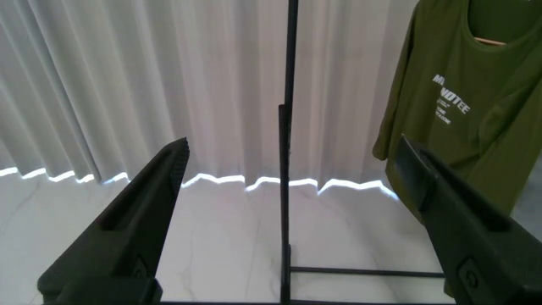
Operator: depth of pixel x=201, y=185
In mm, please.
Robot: It's 1595 mm away.
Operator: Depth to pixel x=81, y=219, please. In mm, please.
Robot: It's 1422 mm away.
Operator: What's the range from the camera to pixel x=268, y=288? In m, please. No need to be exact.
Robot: Estimated at 1.08 m.
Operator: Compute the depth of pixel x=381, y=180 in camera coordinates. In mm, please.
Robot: It's roughly 1609 mm from the lens.
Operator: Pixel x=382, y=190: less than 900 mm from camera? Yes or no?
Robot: No.
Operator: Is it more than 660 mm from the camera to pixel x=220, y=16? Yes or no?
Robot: Yes.
